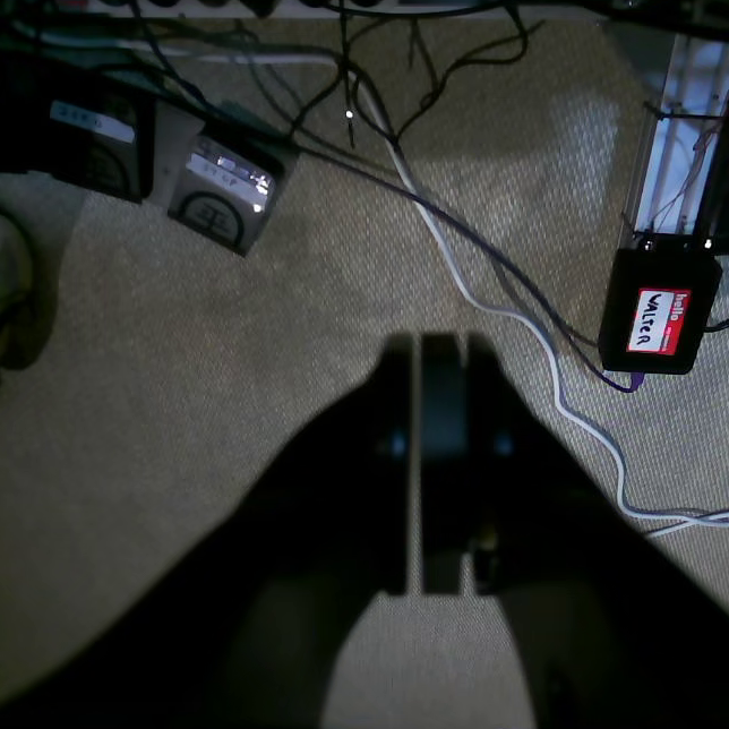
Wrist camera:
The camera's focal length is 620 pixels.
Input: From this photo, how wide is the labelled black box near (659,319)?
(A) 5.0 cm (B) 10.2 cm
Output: (B) 10.2 cm
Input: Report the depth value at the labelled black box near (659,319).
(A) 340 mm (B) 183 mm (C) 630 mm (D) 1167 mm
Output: (C) 630 mm
